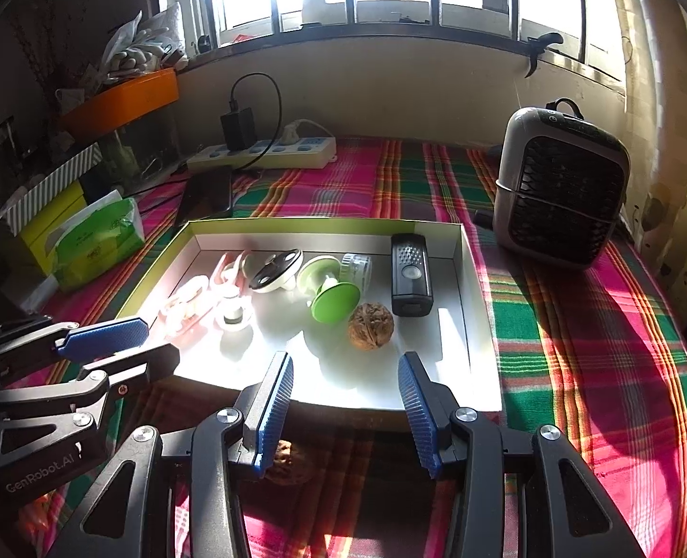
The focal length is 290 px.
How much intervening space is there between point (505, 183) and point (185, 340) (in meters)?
0.278

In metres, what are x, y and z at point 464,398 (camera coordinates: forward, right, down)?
(0.146, 0.069, 0.067)

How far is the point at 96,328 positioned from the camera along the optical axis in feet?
0.375

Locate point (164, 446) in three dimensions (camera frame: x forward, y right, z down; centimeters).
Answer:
(6.2, -5.2, 4.8)

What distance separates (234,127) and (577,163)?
1.450 feet

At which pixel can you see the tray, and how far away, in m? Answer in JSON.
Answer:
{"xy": [476, 300], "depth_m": 0.164}

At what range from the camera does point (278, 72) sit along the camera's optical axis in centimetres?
42.5

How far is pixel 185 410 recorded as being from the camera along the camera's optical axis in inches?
5.92

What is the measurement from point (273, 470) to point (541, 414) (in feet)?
0.500

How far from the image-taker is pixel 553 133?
15.2 cm

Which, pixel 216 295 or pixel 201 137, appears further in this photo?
pixel 201 137

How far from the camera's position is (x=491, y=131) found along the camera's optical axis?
416 mm

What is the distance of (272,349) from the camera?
7.16 inches

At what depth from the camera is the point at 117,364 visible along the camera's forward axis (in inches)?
3.76

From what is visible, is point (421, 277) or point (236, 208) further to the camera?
point (236, 208)

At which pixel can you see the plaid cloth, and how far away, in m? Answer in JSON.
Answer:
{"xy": [583, 347], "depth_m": 0.159}

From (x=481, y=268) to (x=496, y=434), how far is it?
0.601ft

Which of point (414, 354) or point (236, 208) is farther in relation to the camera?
point (236, 208)

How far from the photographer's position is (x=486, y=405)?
0.122m
